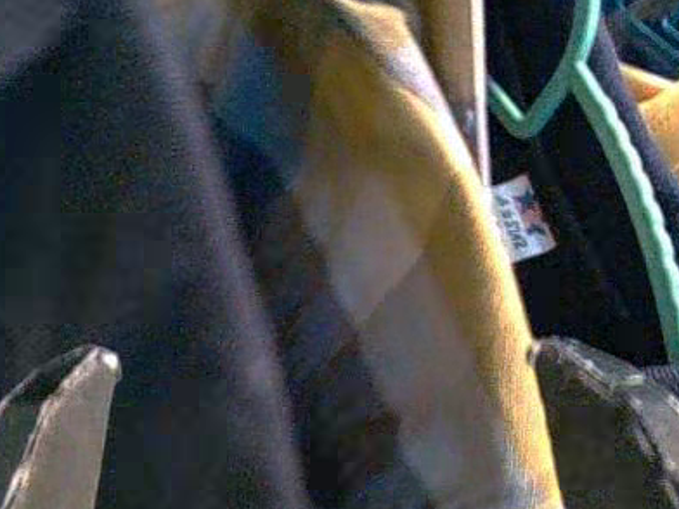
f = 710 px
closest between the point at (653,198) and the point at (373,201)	the point at (373,201)
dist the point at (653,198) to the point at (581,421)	0.12 metres
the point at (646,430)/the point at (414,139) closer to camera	the point at (646,430)
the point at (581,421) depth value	0.10 metres
